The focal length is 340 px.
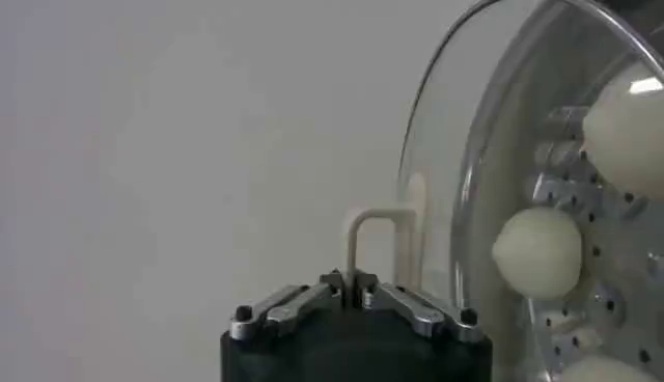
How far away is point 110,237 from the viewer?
1.672ft

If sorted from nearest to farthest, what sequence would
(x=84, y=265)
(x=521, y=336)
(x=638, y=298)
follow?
1. (x=638, y=298)
2. (x=521, y=336)
3. (x=84, y=265)

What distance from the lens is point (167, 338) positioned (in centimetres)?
53.1

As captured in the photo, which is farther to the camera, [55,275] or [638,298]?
[55,275]

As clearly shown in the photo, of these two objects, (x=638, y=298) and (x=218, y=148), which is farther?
(x=218, y=148)

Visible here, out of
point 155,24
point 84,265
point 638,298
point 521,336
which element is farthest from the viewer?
point 84,265

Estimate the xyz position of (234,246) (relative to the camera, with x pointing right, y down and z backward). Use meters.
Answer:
(-0.141, 0.082, -0.507)

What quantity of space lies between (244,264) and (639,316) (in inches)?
17.30

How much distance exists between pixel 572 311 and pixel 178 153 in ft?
1.595

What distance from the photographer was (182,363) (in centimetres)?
53.7

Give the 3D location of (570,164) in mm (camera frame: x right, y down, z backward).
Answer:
(190, -21, -268)

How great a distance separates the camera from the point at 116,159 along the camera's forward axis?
1.621 feet

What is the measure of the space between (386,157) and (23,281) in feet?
1.906

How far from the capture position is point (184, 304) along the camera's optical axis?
52.2 cm

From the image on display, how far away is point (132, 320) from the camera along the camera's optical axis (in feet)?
1.730

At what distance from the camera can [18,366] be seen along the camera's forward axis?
1.774ft

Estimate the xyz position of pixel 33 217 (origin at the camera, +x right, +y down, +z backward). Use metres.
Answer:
(-0.441, 0.039, -0.506)

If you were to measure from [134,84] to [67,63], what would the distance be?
0.096 meters

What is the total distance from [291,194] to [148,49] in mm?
283

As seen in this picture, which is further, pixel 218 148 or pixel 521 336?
pixel 218 148

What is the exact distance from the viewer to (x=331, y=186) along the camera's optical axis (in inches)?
19.32

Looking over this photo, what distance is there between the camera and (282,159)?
488mm

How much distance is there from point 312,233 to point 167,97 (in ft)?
0.927
